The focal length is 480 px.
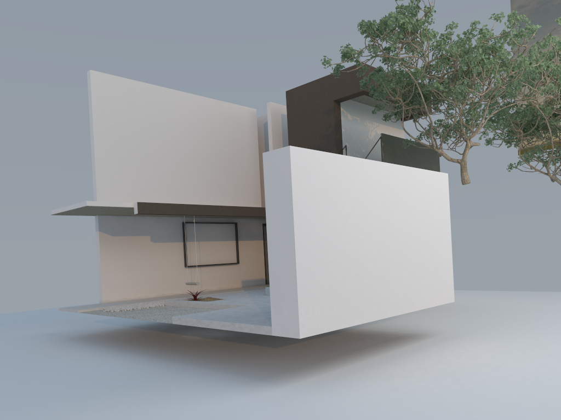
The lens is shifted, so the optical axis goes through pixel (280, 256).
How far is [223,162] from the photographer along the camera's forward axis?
14882 millimetres

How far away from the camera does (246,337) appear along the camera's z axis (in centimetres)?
994

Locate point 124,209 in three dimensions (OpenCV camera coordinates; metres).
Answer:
(-3.55, -1.05, 11.02)

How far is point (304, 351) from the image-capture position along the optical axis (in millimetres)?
8219

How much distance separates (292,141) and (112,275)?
20.8 feet

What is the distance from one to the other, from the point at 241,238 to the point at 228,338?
226 inches

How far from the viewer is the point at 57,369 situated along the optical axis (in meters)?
7.86

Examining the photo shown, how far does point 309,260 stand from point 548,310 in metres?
8.16

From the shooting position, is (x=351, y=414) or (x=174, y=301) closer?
(x=351, y=414)

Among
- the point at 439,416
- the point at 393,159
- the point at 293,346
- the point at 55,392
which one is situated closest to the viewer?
the point at 439,416

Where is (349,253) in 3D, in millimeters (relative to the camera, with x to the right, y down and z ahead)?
(946, -30, 6656)

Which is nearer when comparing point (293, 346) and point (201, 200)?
point (293, 346)

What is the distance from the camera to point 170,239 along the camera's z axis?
529 inches

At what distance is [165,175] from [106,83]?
8.95 feet

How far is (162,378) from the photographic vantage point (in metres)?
6.91

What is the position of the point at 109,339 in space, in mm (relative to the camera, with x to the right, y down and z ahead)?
(-3777, 1850, 10670)

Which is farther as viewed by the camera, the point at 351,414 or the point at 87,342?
the point at 87,342

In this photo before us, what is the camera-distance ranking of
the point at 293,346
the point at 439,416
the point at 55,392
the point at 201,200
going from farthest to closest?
the point at 201,200, the point at 293,346, the point at 55,392, the point at 439,416

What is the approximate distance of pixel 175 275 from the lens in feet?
44.4

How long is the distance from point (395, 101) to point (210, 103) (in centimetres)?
586

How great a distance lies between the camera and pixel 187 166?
13.9m

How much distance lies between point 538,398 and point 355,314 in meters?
2.42

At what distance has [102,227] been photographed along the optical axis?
39.6 ft
